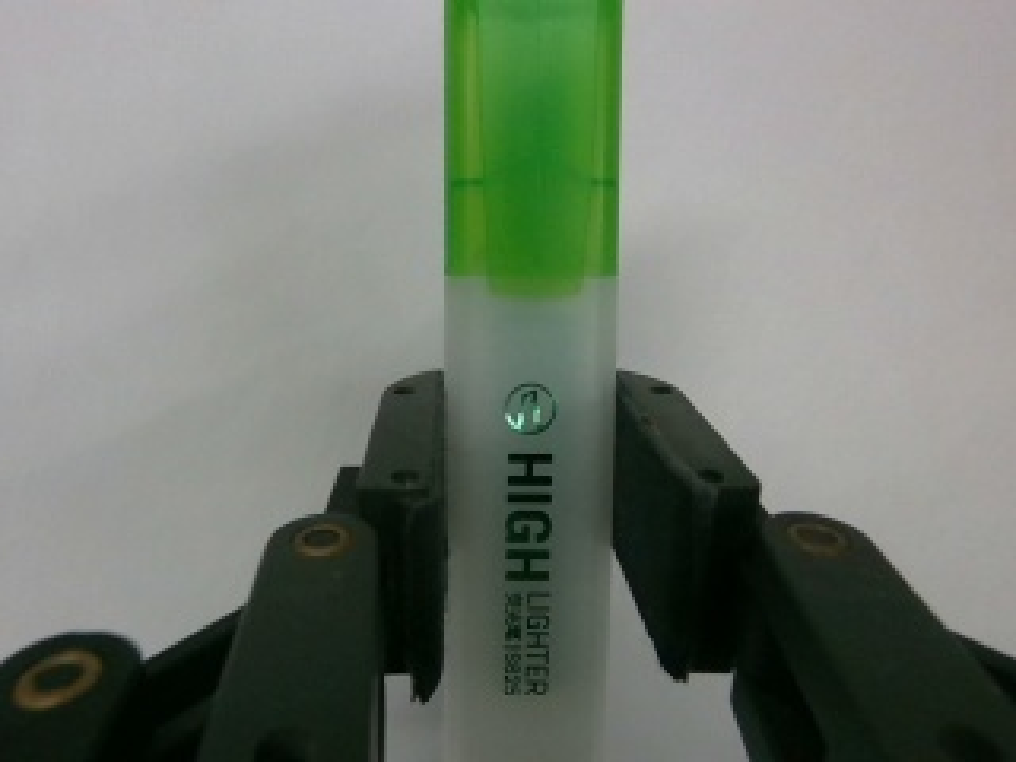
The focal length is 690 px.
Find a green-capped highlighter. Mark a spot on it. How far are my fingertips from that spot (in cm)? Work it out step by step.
Where the fingertips would meet: pixel (528, 427), depth ≈ 11.4 cm
Green-capped highlighter: pixel (531, 49), depth ≈ 7.7 cm
Ahead = object depth − fingertip depth = 7.7 − 11.4 = -3.7 cm
Right of the fingertips ≈ -0.3 cm
Down from the fingertips ≈ -4.4 cm
Straight-line distance = √(ahead² + right² + down²) = √((-3.7)² + (-0.3)² + (-4.4)²) = 5.8 cm
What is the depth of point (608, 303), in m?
0.08
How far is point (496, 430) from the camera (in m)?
0.08
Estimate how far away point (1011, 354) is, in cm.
16.3
